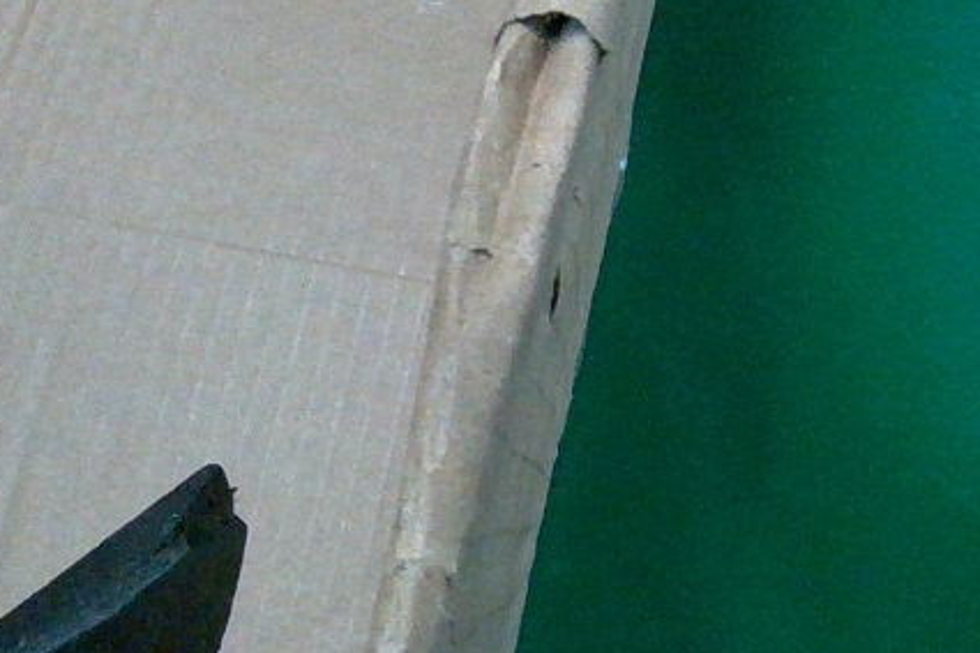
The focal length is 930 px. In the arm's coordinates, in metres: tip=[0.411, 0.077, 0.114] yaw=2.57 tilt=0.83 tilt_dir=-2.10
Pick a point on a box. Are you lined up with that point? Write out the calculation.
Box: pixel (213, 42)
Spot straight below the gripper: (598, 546)
Gap right in the image ≈ -0.120 m
Gap up in the image ≈ 0.151 m
Image right, in the arm's axes = (cos(yaw), sin(yaw)) = (cos(2.57), sin(2.57)) = (-0.841, 0.541)
Image up, in the arm's axes = (-sin(yaw), cos(yaw)) = (-0.541, -0.841)
Move = gap right · image right + gap up · image up = -0.120 · (-0.841, 0.541) + 0.151 · (-0.541, -0.841) = (0.019, -0.192) m
Target = tip + move = (0.411, 0.077) + (0.019, -0.192) = (0.430, -0.115) m
Length of the move = √(0.019² + (-0.192)²) = 0.193 m
Lined up (within 0.02 m)? 0.193 ≥ 0.02, so no
